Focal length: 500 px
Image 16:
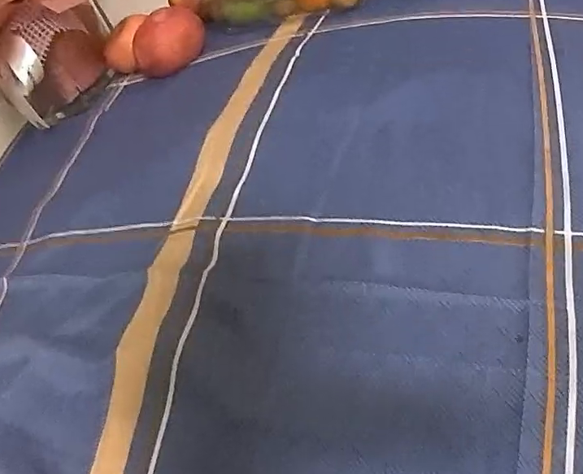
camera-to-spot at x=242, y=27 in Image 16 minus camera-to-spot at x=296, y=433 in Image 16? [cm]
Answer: 29.4 cm
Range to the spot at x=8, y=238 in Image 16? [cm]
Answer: 44.5 cm
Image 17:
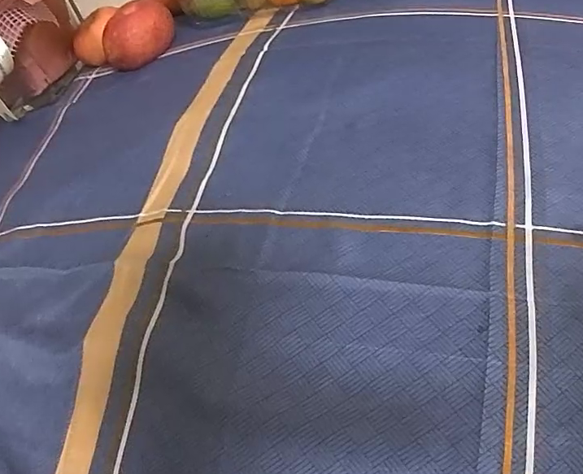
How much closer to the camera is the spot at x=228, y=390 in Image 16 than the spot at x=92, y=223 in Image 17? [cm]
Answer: 10.9 cm
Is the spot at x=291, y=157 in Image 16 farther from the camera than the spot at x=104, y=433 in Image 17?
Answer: yep
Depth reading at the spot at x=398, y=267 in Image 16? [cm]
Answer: 24.6 cm
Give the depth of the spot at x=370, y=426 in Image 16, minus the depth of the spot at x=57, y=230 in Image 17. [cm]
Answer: -16.1 cm
